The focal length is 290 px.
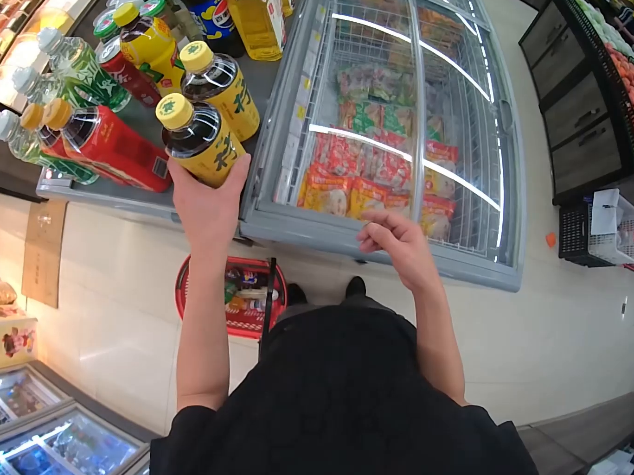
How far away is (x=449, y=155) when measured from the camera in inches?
43.93

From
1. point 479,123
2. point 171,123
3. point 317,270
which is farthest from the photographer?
point 317,270

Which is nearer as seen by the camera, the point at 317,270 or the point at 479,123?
the point at 479,123

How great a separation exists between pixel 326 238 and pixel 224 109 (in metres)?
0.470

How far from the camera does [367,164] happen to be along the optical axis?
1.153 m

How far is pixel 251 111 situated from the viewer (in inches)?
12.88

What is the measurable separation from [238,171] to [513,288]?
80.1 cm

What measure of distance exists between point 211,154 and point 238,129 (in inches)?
3.62

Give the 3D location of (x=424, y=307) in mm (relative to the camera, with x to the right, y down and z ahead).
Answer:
(155, 97, 376)

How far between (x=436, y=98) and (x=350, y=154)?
0.710 metres

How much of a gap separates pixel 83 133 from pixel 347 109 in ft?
4.149

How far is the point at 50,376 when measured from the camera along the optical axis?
1.214m

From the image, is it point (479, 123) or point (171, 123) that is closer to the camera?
point (171, 123)

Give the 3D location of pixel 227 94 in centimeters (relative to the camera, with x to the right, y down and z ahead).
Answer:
(-8.9, -15.2, 26.2)

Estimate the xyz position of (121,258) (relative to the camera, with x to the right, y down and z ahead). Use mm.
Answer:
(-1289, 139, 1575)

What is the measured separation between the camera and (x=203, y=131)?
0.258 metres

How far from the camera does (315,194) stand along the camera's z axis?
1048 millimetres

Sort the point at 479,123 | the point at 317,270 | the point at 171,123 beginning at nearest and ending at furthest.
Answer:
the point at 171,123, the point at 479,123, the point at 317,270

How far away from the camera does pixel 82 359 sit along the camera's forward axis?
1.358 m

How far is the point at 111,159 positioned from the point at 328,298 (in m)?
1.294

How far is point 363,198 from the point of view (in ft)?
3.487

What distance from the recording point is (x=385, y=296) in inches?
57.18
